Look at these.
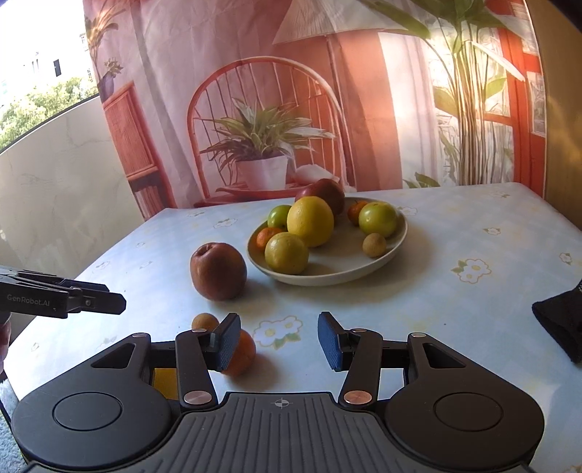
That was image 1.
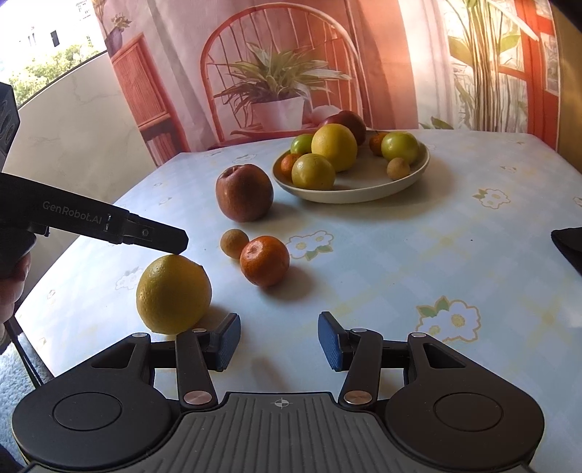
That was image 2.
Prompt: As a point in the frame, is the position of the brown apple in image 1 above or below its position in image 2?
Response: below

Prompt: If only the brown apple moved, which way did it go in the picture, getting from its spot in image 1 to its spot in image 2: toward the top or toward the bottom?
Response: toward the top

